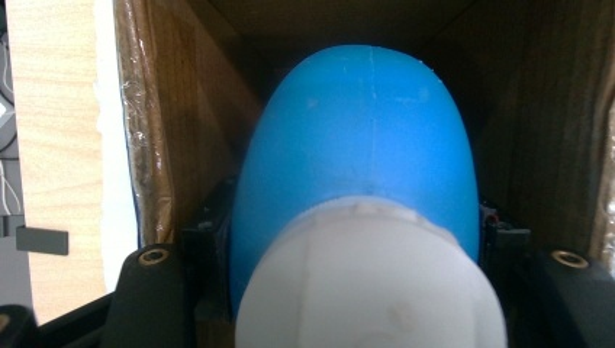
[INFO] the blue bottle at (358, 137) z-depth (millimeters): 65
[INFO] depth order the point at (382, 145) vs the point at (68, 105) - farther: point at (68, 105)
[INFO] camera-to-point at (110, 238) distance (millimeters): 252
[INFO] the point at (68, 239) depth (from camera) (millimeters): 266
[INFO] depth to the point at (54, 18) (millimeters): 245
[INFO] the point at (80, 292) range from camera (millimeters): 271
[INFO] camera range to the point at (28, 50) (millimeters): 250
